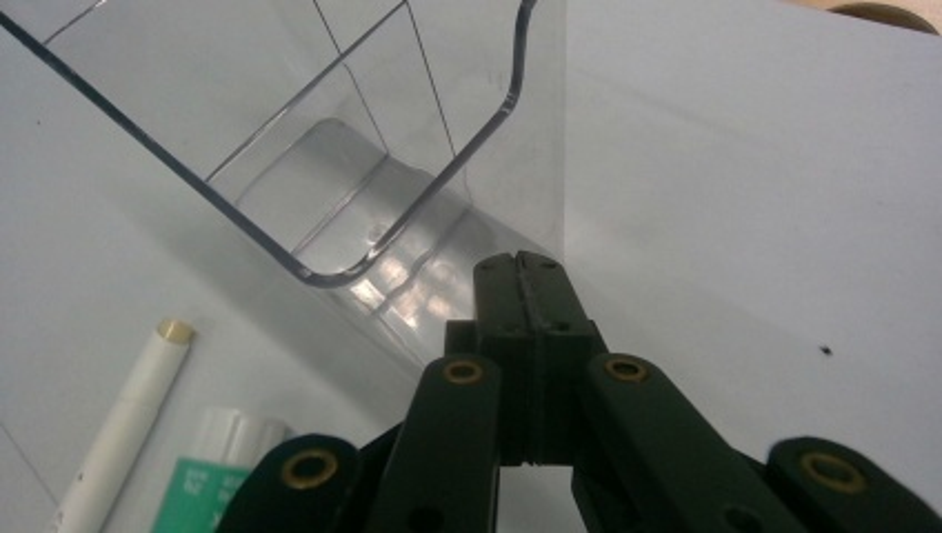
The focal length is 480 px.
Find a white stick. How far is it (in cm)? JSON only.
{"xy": [112, 451], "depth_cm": 15.2}
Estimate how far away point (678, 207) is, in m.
0.161
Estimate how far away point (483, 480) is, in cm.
5.2
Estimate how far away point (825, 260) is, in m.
0.144
